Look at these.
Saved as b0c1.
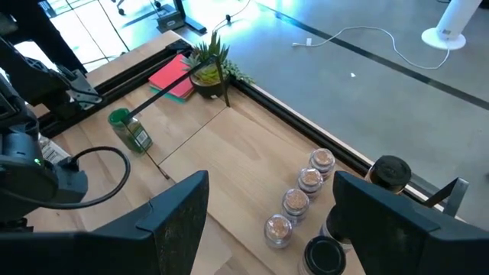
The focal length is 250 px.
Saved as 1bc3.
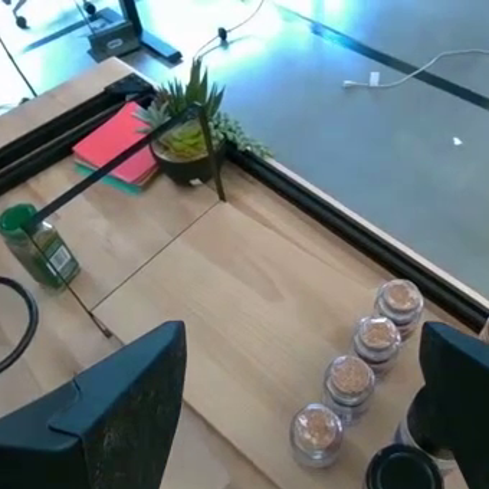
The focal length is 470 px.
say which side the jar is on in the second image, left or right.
left
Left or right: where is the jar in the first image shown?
left
